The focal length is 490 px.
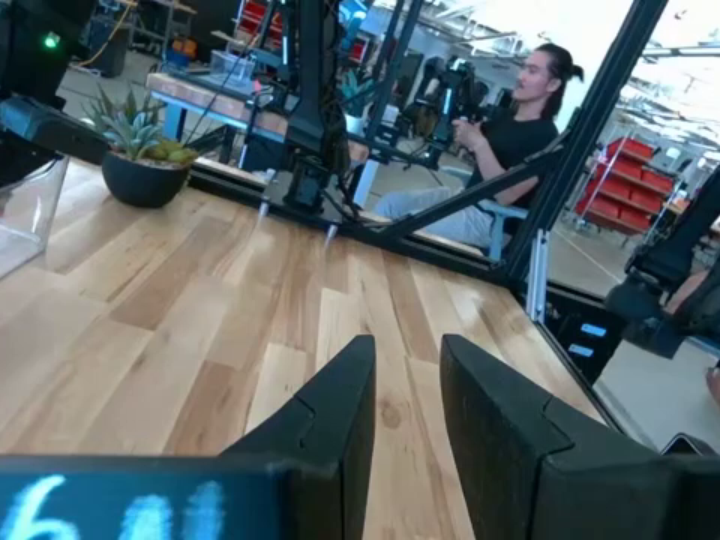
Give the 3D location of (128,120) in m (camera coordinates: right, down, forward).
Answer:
(-0.270, -0.174, 0.570)

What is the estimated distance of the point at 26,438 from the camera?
0.870ft

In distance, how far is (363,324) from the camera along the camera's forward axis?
52.0 centimetres

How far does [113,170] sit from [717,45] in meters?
4.927

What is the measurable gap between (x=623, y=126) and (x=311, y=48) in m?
4.457

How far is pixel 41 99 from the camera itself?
0.340m

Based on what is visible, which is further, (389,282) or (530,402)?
(389,282)

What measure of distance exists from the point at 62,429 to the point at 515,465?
294 mm

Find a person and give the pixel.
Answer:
(516, 135)

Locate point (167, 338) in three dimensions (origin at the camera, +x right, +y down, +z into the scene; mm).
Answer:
(-153, 54, 386)

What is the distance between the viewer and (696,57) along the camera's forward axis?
155.97 inches

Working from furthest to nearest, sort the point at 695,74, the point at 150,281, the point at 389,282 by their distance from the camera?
the point at 695,74, the point at 389,282, the point at 150,281

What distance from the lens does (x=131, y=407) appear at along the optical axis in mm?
310

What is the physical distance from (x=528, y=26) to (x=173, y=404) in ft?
12.879

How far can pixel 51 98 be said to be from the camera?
0.347m

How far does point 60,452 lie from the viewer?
26.6cm

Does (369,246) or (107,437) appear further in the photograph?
(369,246)

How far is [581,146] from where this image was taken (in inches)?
27.75
